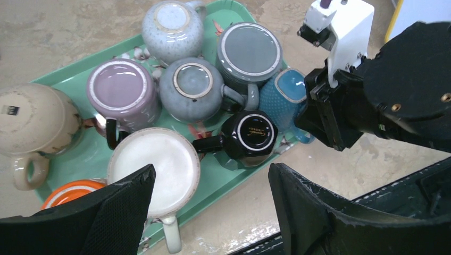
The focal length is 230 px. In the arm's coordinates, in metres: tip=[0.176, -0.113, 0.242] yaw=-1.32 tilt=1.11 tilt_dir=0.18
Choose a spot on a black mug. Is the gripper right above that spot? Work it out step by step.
Black mug: at (243, 141)
Where the gripper would land: (200, 183)
Gap right in the image ≈ 0.045 m
Gap up in the image ≈ 0.046 m
Image right, in the arm's axes = (cos(yaw), sin(yaw)) = (cos(-1.32), sin(-1.32)) = (0.248, -0.969)
Image up, in the arm's axes = (-sin(yaw), cos(yaw)) = (0.969, 0.248)
Move = gap right · image right + gap up · image up = 0.045 · (0.248, -0.969) + 0.046 · (0.969, 0.248) = (0.056, -0.032) m
Target = tip + move = (0.176, -0.113) + (0.056, -0.032) = (0.232, -0.145) m
Length of the move = √(0.056² + (-0.032)²) = 0.064 m
Lined up (within 0.02 m)? 0.064 ≥ 0.02, so no
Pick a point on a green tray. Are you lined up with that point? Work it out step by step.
Green tray: at (82, 164)
Where the gripper would land: (200, 183)
Gap right in the image ≈ -0.179 m
Gap up in the image ≈ 0.025 m
Image right, in the arm's axes = (cos(yaw), sin(yaw)) = (cos(-1.32), sin(-1.32)) = (0.248, -0.969)
Image up, in the arm's axes = (-sin(yaw), cos(yaw)) = (0.969, 0.248)
Move = gap right · image right + gap up · image up = -0.179 · (0.248, -0.969) + 0.025 · (0.969, 0.248) = (-0.020, 0.180) m
Target = tip + move = (0.176, -0.113) + (-0.020, 0.180) = (0.156, 0.067) m
Length of the move = √((-0.020)² + 0.180²) = 0.181 m
Lined up (within 0.02 m)? 0.181 ≥ 0.02, so no
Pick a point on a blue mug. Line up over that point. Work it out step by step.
Blue mug: at (282, 92)
Where the gripper would land: (200, 183)
Gap right in the image ≈ 0.103 m
Gap up in the image ≈ 0.118 m
Image right, in the arm's axes = (cos(yaw), sin(yaw)) = (cos(-1.32), sin(-1.32)) = (0.248, -0.969)
Image up, in the arm's axes = (-sin(yaw), cos(yaw)) = (0.969, 0.248)
Move = gap right · image right + gap up · image up = 0.103 · (0.248, -0.969) + 0.118 · (0.969, 0.248) = (0.140, -0.071) m
Target = tip + move = (0.176, -0.113) + (0.140, -0.071) = (0.316, -0.184) m
Length of the move = √(0.140² + (-0.071)²) = 0.157 m
Already lined up (within 0.02 m)? 0.157 ≥ 0.02, so no
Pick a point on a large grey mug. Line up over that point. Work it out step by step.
Large grey mug: at (249, 60)
Where the gripper would land: (200, 183)
Gap right in the image ≈ 0.061 m
Gap up in the image ≈ 0.175 m
Image right, in the arm's axes = (cos(yaw), sin(yaw)) = (cos(-1.32), sin(-1.32)) = (0.248, -0.969)
Image up, in the arm's axes = (-sin(yaw), cos(yaw)) = (0.969, 0.248)
Move = gap right · image right + gap up · image up = 0.061 · (0.248, -0.969) + 0.175 · (0.969, 0.248) = (0.185, -0.016) m
Target = tip + move = (0.176, -0.113) + (0.185, -0.016) = (0.361, -0.129) m
Length of the move = √(0.185² + (-0.016)²) = 0.186 m
Already lined up (within 0.02 m)? 0.186 ≥ 0.02, so no
